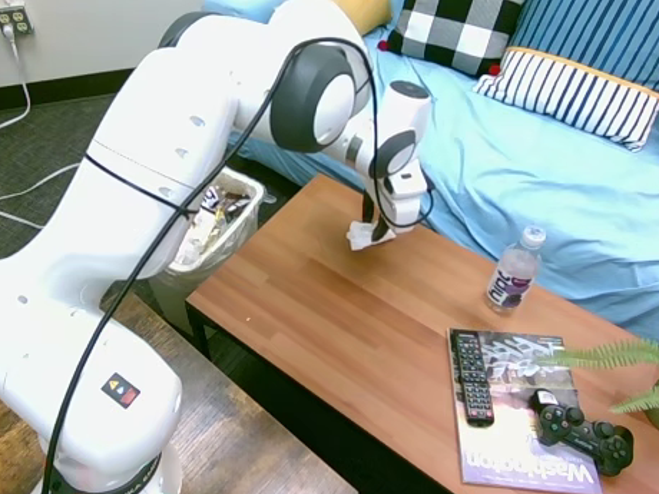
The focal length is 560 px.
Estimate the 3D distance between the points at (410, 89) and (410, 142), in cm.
9.1
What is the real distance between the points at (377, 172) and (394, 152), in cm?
4.1
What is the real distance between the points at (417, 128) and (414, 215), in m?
0.163
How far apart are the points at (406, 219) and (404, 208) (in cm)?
2.5
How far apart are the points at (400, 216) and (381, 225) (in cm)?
9.9
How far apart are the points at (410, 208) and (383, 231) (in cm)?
12.5
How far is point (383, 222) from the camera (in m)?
1.074
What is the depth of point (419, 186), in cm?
97.2
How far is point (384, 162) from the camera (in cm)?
87.2
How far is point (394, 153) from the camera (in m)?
0.870
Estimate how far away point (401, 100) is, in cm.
89.2
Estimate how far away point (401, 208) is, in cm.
97.9
